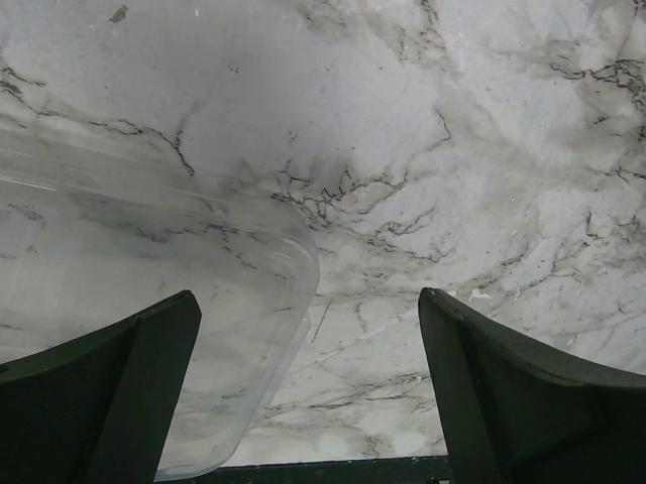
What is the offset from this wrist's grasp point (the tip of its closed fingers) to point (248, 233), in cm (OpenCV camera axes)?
(-2.6, -2.4, 1.8)

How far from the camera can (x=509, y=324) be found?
26.8 centimetres

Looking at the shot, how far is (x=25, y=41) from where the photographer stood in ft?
0.363

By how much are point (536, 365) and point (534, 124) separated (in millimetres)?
141

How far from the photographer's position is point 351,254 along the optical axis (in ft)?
0.628

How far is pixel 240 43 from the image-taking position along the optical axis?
12.7 centimetres

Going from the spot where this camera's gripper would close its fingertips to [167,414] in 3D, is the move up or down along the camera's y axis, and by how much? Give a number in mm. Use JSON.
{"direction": "down", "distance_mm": 32}

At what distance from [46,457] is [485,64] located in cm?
17.9

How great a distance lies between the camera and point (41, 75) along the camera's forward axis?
0.116 metres

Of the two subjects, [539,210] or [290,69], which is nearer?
[290,69]

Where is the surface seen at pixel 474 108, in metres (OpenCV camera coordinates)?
(0.062, -0.058, 0.165)

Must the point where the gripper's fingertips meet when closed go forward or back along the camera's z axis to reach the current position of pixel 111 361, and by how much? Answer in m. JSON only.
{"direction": "back", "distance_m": 0.062}

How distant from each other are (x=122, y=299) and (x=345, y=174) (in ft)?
0.356

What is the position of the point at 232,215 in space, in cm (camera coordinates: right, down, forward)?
(-3.8, -1.3, 16.1)

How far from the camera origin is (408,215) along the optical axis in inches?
7.37

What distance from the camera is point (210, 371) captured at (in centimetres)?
20.8

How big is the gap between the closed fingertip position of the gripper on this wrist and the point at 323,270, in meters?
0.043

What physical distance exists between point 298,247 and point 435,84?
8.8 cm

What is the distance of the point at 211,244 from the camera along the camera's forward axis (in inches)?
6.51

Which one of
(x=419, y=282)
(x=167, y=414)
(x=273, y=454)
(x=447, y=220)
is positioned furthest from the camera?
(x=273, y=454)

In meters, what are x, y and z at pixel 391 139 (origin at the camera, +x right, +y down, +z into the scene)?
(0.026, -0.044, 0.162)

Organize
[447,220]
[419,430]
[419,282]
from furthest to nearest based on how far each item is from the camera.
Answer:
[419,430] > [419,282] > [447,220]

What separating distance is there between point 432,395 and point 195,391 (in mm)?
172

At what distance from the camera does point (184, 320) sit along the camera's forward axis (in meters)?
0.132

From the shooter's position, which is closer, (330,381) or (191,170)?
(191,170)

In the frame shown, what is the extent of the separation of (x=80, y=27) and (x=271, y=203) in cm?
8.3

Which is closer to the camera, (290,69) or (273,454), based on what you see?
(290,69)
